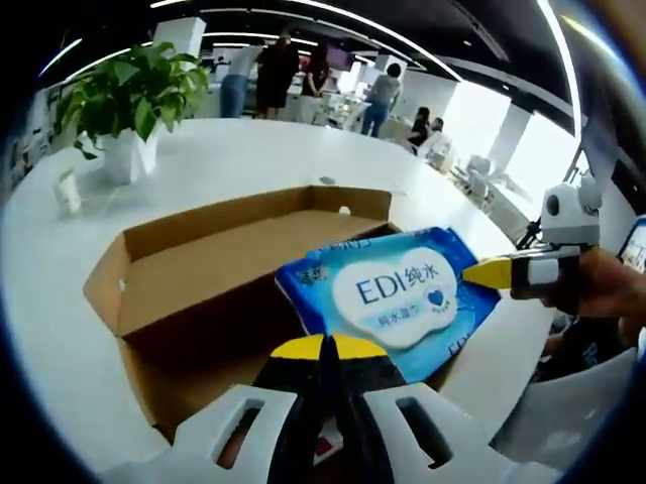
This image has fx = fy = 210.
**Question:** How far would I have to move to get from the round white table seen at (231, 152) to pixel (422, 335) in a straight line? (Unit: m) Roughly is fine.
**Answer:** roughly 0.58 metres

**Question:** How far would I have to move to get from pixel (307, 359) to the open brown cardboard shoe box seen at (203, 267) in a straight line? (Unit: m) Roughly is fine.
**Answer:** roughly 0.13 metres

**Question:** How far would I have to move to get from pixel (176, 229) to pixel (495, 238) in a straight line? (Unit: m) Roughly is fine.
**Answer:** roughly 0.84 metres

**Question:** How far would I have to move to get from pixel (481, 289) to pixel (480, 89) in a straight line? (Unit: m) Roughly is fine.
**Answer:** roughly 6.10 metres

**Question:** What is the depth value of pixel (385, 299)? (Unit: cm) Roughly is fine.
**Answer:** Roughly 14 centimetres from the viewpoint.

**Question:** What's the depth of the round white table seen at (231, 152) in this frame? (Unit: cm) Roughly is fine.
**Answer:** About 49 centimetres from the camera.

